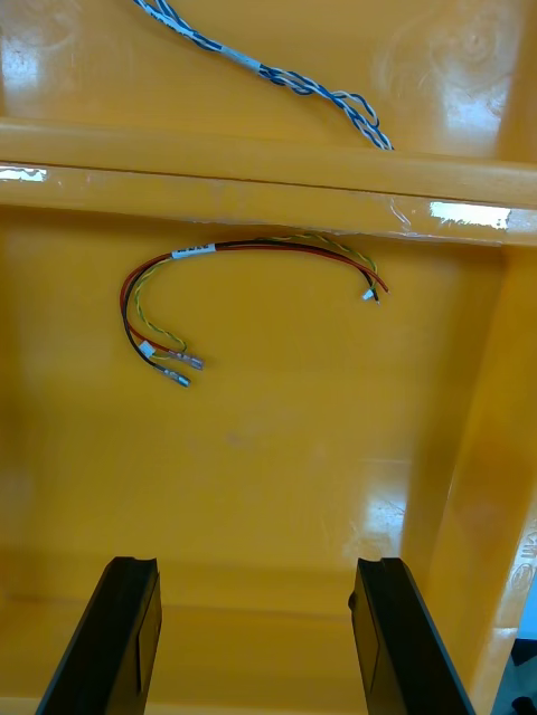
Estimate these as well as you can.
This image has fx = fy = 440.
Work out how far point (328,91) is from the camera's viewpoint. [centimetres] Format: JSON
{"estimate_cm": 22}
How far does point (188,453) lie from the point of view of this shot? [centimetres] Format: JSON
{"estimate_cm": 28}
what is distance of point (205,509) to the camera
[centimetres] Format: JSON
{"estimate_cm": 29}
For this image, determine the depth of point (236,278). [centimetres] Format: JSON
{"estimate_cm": 24}
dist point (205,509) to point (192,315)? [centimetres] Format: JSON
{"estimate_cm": 13}
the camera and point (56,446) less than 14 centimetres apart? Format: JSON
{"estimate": false}
